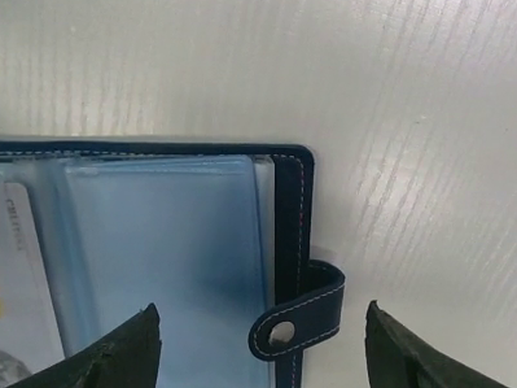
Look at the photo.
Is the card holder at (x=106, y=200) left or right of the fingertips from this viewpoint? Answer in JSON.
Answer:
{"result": "left"}
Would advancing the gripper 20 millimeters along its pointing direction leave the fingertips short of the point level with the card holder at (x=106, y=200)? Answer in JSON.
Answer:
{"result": true}
